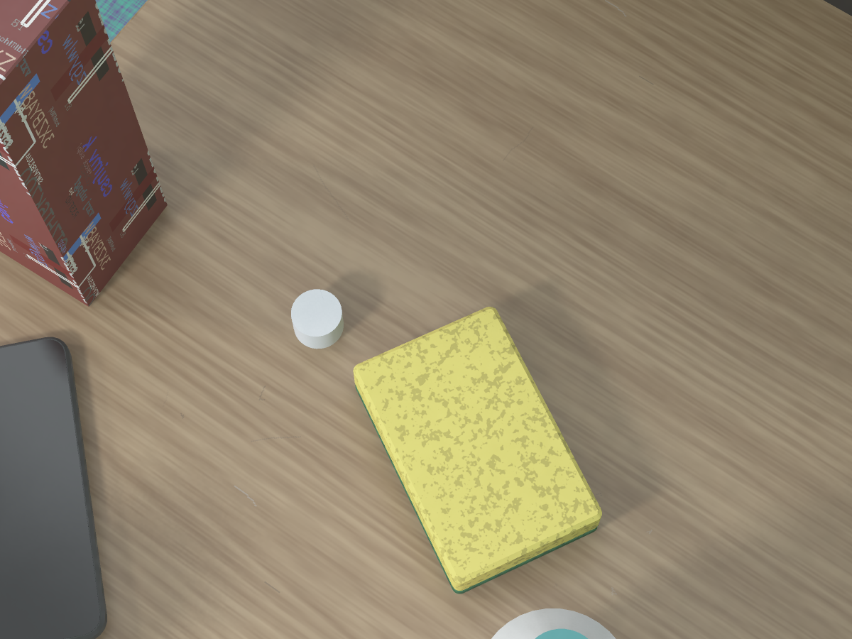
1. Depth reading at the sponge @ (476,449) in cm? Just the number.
75.4
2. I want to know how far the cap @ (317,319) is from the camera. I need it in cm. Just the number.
78.7
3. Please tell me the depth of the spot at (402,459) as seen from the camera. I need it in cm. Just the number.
75.3
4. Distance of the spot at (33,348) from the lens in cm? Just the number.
79.1
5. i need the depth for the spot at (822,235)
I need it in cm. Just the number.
81.9
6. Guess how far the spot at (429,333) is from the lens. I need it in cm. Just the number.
77.6
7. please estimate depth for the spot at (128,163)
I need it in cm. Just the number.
76.0
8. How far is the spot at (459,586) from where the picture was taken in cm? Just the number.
74.0
